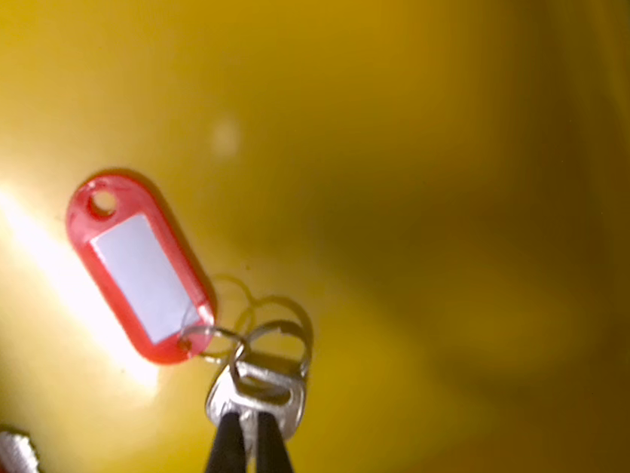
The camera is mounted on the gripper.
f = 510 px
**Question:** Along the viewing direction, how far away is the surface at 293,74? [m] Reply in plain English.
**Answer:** Roughly 0.117 m.

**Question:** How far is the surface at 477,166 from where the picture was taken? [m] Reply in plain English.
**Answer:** About 0.137 m.

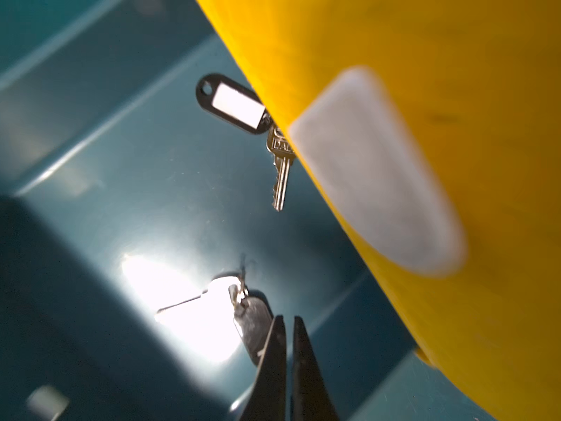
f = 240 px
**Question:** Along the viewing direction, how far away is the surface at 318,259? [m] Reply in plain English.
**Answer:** Roughly 0.163 m.

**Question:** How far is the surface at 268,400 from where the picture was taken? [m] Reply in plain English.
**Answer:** About 0.062 m.

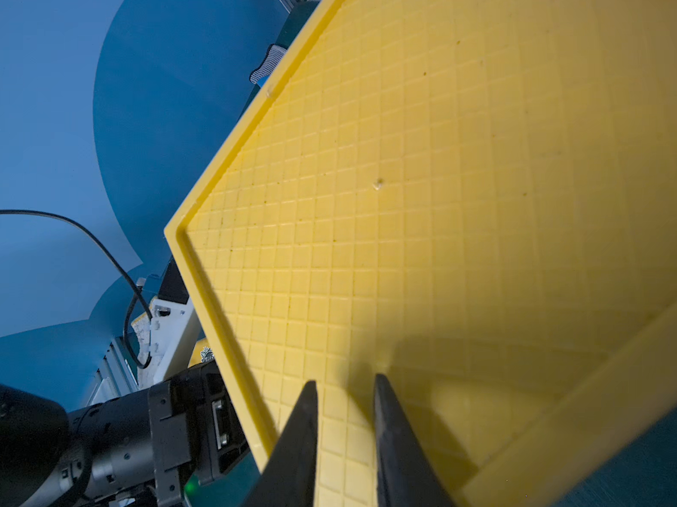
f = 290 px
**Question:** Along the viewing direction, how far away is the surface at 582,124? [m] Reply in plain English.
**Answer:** Roughly 0.083 m.

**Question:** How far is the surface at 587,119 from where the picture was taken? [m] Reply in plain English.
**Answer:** About 0.082 m.

